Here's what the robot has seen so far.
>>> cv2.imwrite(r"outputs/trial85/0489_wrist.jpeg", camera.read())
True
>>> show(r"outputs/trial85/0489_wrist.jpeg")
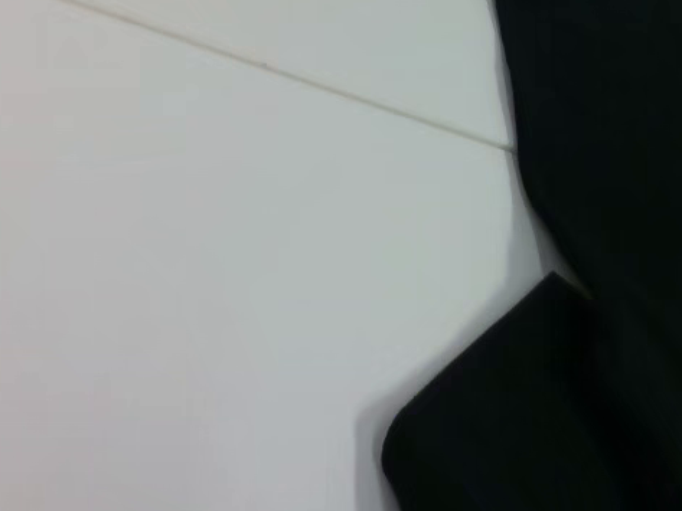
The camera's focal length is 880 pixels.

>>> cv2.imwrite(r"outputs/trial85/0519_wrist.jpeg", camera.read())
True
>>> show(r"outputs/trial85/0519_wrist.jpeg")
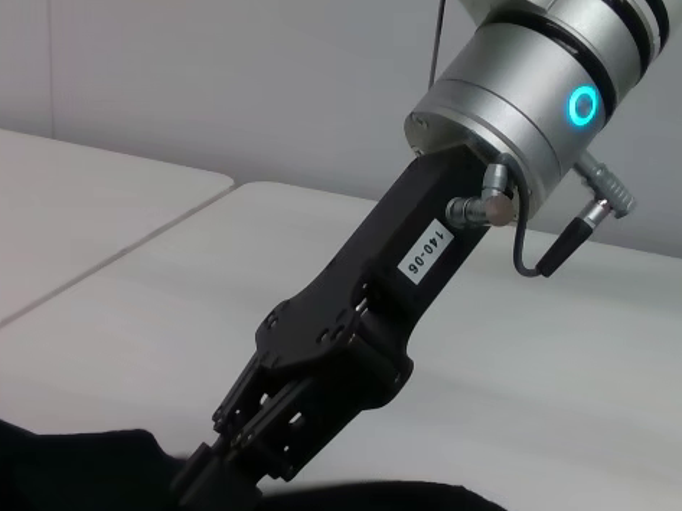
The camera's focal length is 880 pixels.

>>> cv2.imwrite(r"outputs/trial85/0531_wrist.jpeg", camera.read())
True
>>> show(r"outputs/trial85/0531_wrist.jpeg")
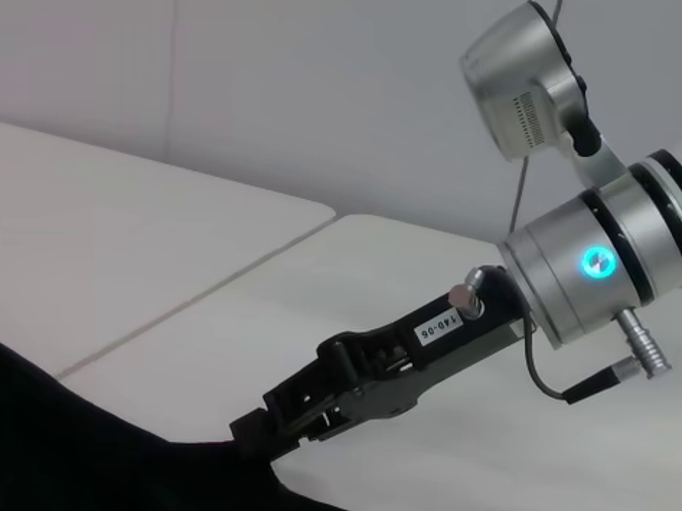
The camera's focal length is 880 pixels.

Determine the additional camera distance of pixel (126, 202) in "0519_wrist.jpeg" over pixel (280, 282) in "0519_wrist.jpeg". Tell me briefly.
About 5 in further away.
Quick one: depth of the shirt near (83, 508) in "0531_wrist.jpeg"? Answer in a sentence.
It's 15 in away.
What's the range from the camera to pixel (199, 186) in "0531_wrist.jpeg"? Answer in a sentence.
The camera is 35 in from pixel (199, 186) in "0531_wrist.jpeg".
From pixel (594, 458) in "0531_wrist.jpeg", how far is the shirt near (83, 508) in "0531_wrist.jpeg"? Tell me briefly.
11 in
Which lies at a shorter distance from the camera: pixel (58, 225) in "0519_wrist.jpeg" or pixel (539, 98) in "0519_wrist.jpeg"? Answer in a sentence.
It's pixel (539, 98) in "0519_wrist.jpeg".
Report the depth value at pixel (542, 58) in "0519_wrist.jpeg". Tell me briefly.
13 in from the camera.
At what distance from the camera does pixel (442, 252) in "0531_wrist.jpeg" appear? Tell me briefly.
Close to 32 in.
